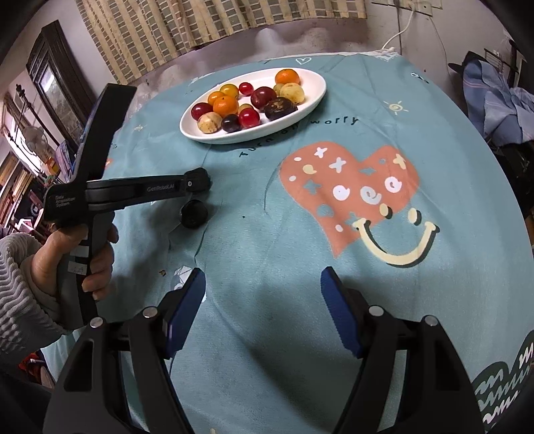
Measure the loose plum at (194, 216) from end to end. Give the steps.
Real size ≈ 3.2 cm
Opposite edges: (194, 199), (194, 229)
Apparent size = 229 - 199 = 30 px
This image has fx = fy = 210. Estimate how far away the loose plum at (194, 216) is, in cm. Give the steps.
Distance from the camera = focal length * real size / apparent size = 210 * 3.2 / 30 = 22.4 cm
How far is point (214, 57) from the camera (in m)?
0.842
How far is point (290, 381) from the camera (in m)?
0.115
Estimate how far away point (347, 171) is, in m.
0.197
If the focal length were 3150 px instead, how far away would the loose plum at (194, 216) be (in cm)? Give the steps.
Distance from the camera = focal length * real size / apparent size = 3150 * 3.2 / 30 = 336.0 cm
